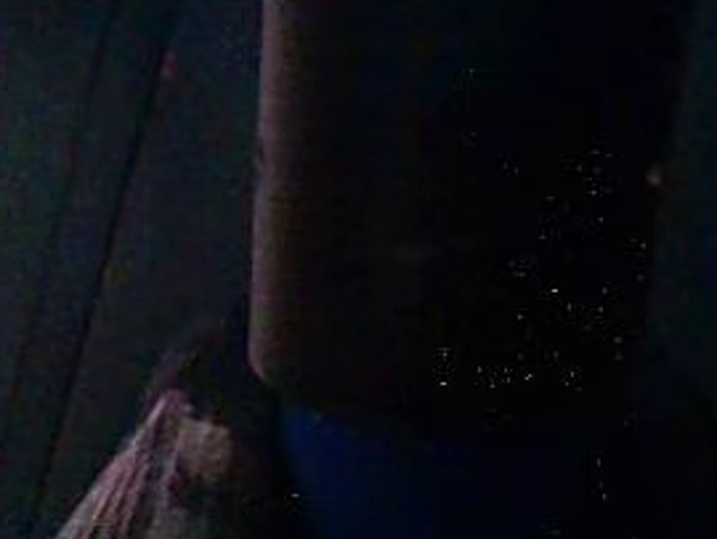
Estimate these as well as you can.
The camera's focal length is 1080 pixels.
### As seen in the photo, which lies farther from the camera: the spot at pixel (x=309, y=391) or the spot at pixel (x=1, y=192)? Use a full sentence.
Of the spot at pixel (x=309, y=391) and the spot at pixel (x=1, y=192), the one sitting further away is the spot at pixel (x=1, y=192).

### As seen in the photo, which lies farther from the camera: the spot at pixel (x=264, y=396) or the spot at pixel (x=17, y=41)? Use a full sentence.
Of the spot at pixel (x=264, y=396) and the spot at pixel (x=17, y=41), the one sitting further away is the spot at pixel (x=17, y=41).

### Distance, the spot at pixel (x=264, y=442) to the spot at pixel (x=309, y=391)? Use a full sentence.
The 3D distance between the spot at pixel (x=264, y=442) and the spot at pixel (x=309, y=391) comes to 0.4cm.

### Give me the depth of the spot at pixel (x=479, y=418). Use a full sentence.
The z-distance from the camera to the spot at pixel (x=479, y=418) is 6.2cm.

